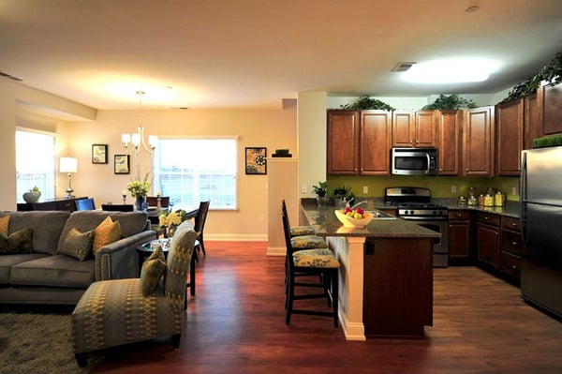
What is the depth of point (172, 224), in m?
3.410
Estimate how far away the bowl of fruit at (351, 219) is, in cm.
289.6
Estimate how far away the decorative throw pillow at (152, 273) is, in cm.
259.4
